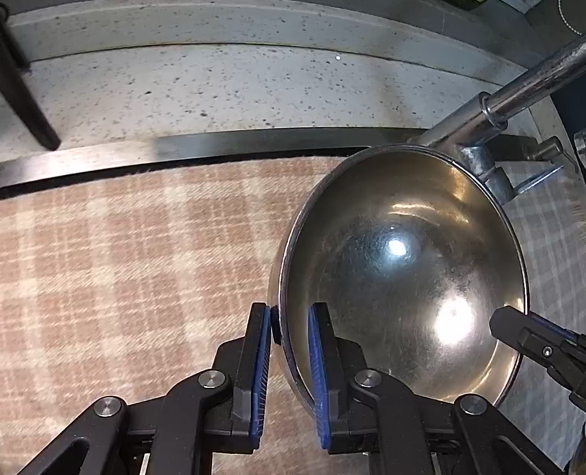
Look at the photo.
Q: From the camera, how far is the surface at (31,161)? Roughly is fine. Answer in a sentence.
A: The camera is 19 centimetres from the surface at (31,161).
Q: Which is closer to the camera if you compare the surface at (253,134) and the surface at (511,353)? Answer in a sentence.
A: The closer one is the surface at (511,353).
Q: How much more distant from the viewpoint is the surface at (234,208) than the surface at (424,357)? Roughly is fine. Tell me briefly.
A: 4 centimetres behind.
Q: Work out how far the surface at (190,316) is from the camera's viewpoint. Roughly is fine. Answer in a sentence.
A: The surface at (190,316) sits about 18 centimetres away.
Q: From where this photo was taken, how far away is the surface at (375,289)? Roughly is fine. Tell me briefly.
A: 17 centimetres, roughly.
